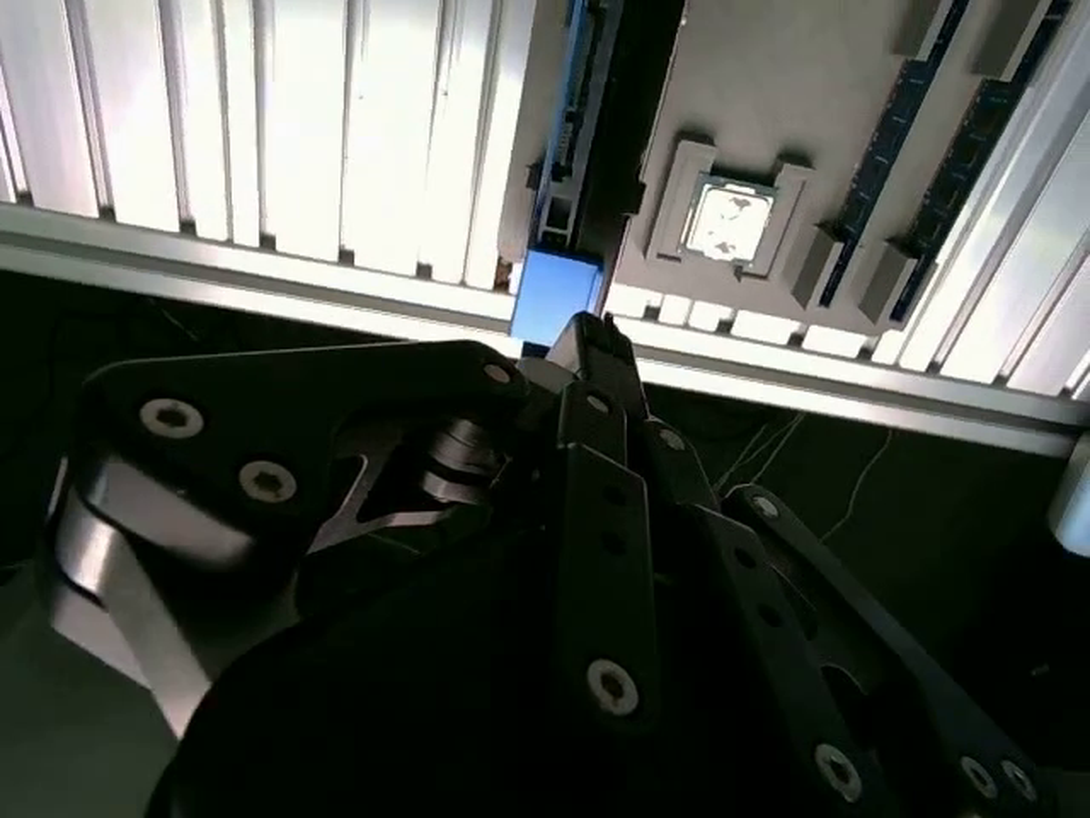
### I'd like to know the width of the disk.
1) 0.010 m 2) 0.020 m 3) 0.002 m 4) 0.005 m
2) 0.020 m

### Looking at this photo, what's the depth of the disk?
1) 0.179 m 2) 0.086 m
1) 0.179 m

